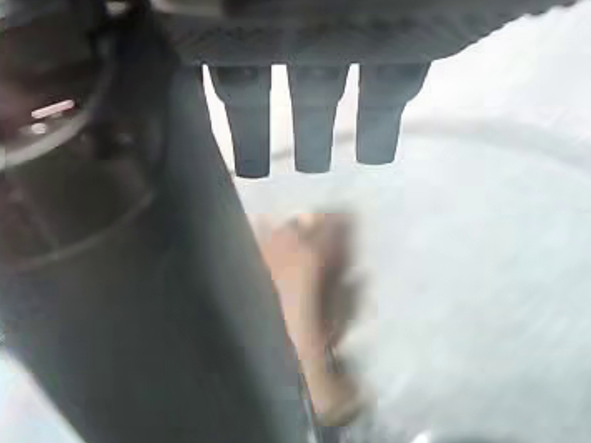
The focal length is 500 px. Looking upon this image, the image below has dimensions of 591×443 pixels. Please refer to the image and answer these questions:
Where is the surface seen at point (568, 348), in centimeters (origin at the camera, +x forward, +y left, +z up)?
(48.9, -25.6, -11.9)

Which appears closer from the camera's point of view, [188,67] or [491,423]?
[188,67]

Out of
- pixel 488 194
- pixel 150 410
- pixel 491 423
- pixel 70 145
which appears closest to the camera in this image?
pixel 70 145

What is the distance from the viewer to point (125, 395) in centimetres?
7.8

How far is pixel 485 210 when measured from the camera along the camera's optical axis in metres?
0.612

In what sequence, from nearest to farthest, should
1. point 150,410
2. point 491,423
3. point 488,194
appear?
point 150,410
point 491,423
point 488,194

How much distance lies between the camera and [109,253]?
0.064 meters

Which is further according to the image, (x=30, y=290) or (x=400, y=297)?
(x=400, y=297)

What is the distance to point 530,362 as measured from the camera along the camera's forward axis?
504 mm

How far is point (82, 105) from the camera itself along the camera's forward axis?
0.057m

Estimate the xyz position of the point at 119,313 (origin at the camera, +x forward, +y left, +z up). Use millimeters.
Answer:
(70, 25, -13)

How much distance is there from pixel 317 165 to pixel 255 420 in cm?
6.6

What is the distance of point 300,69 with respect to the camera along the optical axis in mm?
92

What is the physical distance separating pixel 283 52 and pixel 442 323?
0.553 m

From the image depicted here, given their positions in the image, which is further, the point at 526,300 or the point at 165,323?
the point at 526,300

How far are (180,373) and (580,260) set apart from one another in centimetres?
53.5

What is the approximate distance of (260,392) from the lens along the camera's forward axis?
0.091 metres

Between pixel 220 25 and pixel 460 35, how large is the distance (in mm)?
32

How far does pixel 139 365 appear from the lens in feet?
0.248

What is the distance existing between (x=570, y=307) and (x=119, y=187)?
0.537 metres

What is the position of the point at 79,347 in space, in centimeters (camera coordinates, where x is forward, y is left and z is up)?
(7.2, 3.1, -1.8)

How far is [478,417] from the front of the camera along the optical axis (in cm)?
50.8
